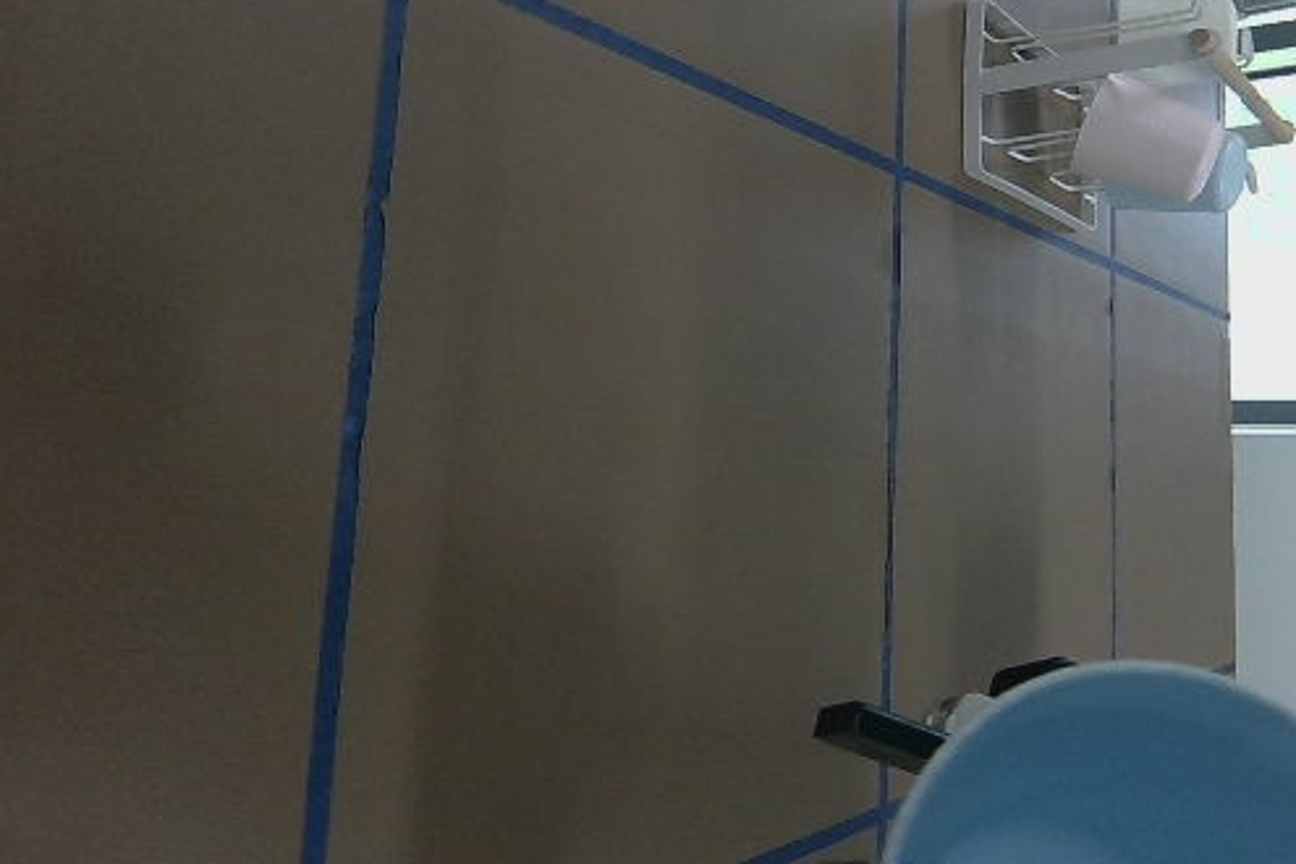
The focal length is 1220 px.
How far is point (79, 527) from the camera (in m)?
0.361
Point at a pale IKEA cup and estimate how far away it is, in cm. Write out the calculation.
Pixel: (1142, 142)
Edges: (1084, 118), (1210, 169)
Span in the image = √((1210 − 1084)² + (169 − 118)²) = 136 px
Real span ≈ 9.0 cm
Depth = focal length × real span / span in the image = 1220 × 9.0 / 136 = 80.7 cm
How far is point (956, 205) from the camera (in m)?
0.858
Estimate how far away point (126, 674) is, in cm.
36.9
